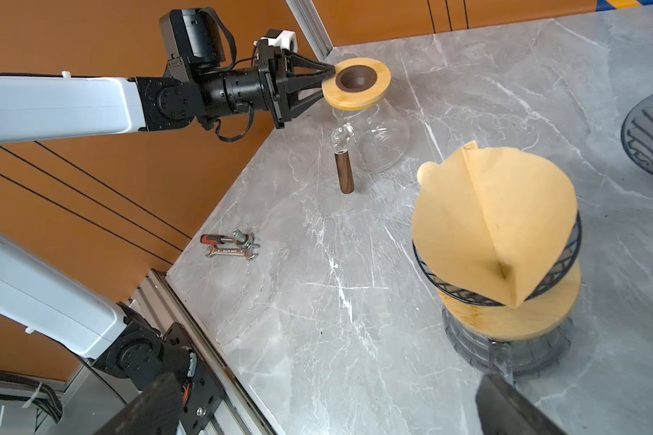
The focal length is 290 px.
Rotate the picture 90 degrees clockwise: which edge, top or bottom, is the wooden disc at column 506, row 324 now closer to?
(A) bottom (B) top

A

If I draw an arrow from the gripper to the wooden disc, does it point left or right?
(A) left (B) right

B

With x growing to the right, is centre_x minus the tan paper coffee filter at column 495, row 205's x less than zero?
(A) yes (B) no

A

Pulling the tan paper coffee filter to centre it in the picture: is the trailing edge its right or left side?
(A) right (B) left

A

